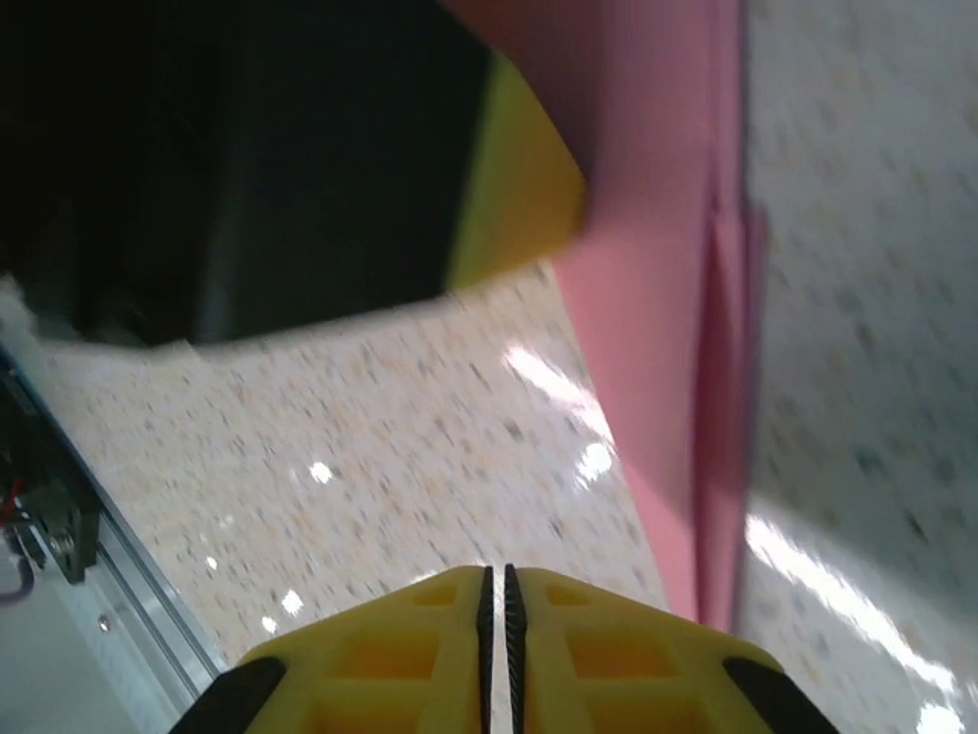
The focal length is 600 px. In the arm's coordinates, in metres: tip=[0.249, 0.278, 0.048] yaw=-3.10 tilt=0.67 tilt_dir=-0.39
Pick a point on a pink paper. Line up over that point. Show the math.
Pink paper: at (636, 77)
Spot straight below the gripper: (617, 503)
Offset right in the image ≈ 0.001 m
Offset up in the image ≈ 0.084 m
Image right, in the arm's axes = (cos(yaw), sin(yaw)) = (cos(-3.10), sin(-3.10)) = (-0.999, -0.042)
Image up, in the arm's axes = (-sin(yaw), cos(yaw)) = (0.042, -0.999)
Move = offset right × image right + offset up × image up = 0.001 × (-0.999, -0.042) + 0.084 × (0.042, -0.999) = (0.003, -0.084) m
Goal = tip + move = (0.249, 0.278) + (0.003, -0.084) = (0.252, 0.194) m
Length of the move = √(0.003² + (-0.084)²) = 0.084 m
Already lined up (within 0.02 m)? 0.084 ≥ 0.02, so no
